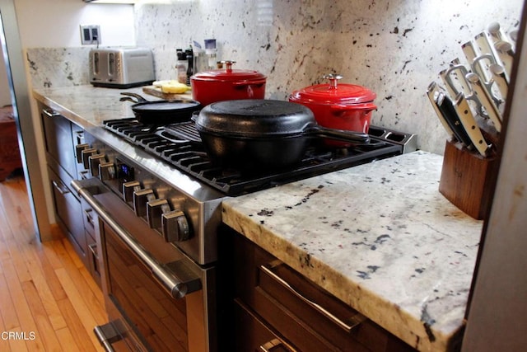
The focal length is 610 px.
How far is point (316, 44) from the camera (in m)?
1.970
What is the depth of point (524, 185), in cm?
86.3
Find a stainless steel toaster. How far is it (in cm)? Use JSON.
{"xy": [121, 67], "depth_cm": 293.1}
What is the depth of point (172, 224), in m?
1.338
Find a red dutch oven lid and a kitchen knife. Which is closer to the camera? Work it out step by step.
Red dutch oven lid: pixel (333, 93), depth ≈ 162.8 cm
Kitchen knife: pixel (470, 124), depth ≈ 127.1 cm
Depths: 127.1 < 162.8
Closer: kitchen knife
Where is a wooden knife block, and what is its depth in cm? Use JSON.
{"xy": [467, 180], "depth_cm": 128.1}
